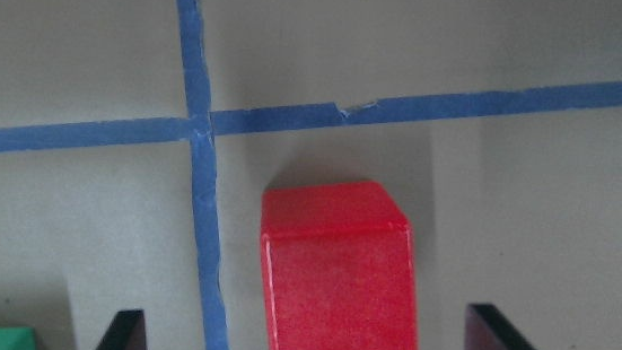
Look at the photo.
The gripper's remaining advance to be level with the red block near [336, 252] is one centimetre.
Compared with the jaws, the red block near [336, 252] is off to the right.
